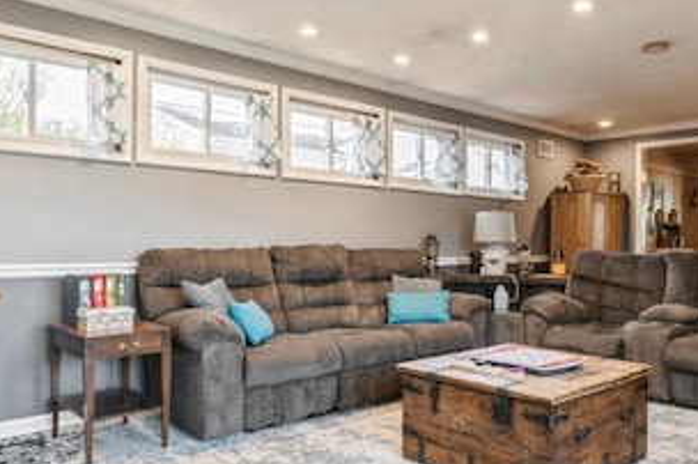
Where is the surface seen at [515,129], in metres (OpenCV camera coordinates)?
(1.83, -1.11, 6.83)

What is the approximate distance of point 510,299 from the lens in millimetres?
6006

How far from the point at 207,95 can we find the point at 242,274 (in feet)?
4.22

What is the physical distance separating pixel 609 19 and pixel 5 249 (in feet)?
12.2

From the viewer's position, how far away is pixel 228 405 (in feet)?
11.8

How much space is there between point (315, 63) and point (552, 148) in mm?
3328

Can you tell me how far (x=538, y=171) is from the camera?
279 inches

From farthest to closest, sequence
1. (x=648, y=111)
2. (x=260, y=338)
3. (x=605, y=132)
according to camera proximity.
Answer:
(x=605, y=132), (x=648, y=111), (x=260, y=338)

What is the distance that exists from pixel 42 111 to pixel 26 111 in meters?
0.08

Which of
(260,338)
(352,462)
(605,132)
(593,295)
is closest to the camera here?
(352,462)

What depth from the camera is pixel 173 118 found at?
4573mm

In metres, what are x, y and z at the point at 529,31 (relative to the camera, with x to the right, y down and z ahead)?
(1.19, -1.31, 4.10)

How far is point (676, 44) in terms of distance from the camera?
412cm

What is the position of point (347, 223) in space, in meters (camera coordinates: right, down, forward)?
(0.03, -0.06, 5.39)

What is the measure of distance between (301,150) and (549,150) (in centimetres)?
335

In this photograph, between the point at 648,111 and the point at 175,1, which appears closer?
the point at 175,1

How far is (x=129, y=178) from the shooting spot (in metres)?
4.33

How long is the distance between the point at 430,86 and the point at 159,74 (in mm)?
2309

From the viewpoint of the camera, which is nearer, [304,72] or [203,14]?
[203,14]

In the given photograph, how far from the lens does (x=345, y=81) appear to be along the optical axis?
5.40 metres

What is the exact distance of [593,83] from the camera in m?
5.27

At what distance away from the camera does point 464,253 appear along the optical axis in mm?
6310

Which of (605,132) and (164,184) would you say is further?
(605,132)
